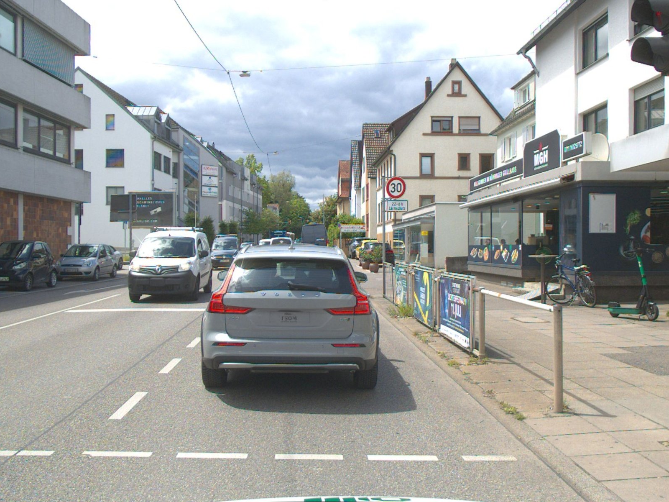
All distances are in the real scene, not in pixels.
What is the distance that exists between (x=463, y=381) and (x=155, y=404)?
340 cm

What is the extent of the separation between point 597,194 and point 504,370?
9.19m

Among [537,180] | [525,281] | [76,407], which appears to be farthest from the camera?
[525,281]

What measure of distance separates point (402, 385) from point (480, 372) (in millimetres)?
1095

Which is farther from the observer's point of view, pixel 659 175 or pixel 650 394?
pixel 659 175

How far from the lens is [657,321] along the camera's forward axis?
40.1ft

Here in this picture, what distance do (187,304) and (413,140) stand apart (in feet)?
112

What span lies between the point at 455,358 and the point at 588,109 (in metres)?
16.3

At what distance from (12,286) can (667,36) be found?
68.0 feet

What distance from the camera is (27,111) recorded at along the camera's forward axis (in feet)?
96.1

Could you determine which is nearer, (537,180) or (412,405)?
(412,405)

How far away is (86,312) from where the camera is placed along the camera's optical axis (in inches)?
581

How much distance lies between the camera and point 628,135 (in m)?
19.7

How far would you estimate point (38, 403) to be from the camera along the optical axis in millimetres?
6357

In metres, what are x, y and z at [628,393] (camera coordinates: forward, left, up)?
(6.64, -2.86, -1.32)

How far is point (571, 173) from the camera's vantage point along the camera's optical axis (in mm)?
16410

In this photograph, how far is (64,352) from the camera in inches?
363

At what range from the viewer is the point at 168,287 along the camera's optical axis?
17.4 meters

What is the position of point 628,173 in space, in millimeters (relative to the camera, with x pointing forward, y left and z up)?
(15526, -6717, 1675)

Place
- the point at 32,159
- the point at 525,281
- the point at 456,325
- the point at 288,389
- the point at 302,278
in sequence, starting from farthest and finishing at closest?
1. the point at 32,159
2. the point at 525,281
3. the point at 456,325
4. the point at 302,278
5. the point at 288,389

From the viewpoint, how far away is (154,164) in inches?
2411

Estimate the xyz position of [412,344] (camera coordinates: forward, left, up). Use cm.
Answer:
(1040, -120, -137)

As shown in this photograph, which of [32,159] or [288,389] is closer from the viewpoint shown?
[288,389]
